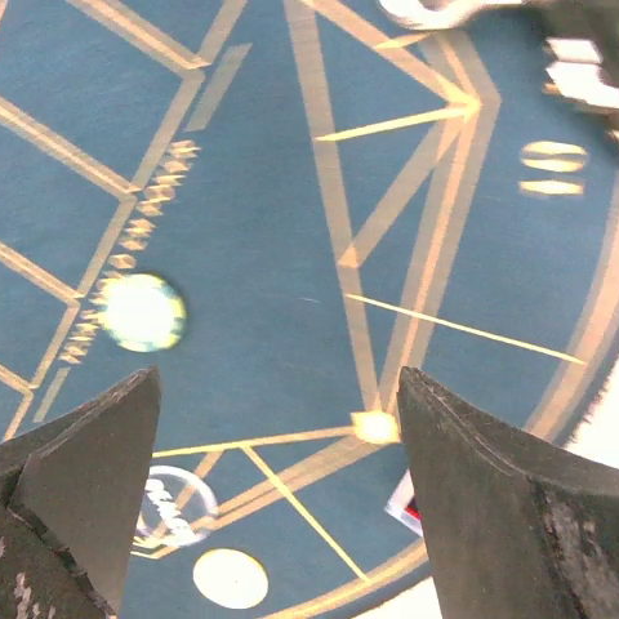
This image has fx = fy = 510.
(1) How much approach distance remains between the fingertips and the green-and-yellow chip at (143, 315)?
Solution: around 8.2 centimeters
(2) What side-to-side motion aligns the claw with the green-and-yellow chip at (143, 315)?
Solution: left 7.1 centimeters
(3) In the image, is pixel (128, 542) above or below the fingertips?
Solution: below
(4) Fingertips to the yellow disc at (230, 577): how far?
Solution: around 20.7 centimeters
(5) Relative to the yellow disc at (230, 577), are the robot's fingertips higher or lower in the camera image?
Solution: higher
